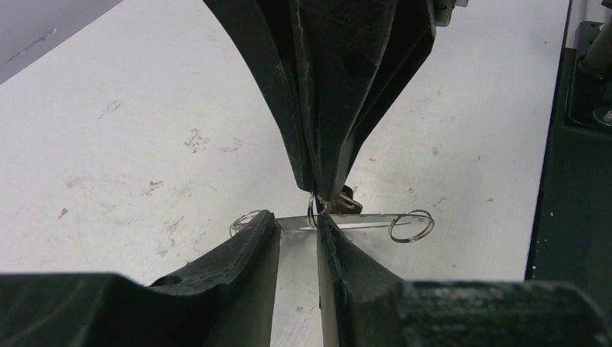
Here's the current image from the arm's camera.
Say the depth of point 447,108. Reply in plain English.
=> The camera is 38.4 cm from point 447,108.
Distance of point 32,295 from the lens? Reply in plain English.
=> I'd estimate 3.2 cm.
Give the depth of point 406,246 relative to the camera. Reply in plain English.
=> About 29.1 cm from the camera.
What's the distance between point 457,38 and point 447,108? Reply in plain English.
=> The distance is about 14.0 cm.
